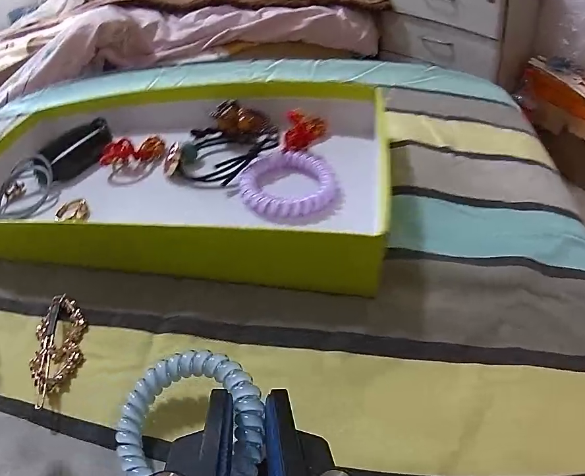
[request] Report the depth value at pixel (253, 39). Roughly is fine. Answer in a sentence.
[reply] Seen from the camera, pixel (253, 39) lies at a depth of 0.90m.
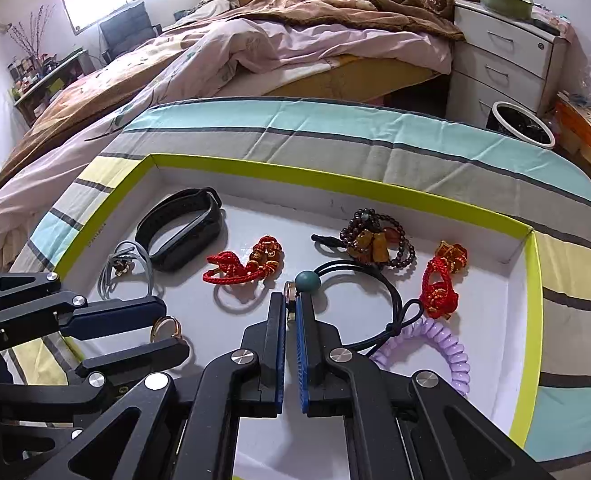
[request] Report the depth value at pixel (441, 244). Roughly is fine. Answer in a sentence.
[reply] Seen from the camera, pixel (441, 244) lies at a depth of 0.13m.
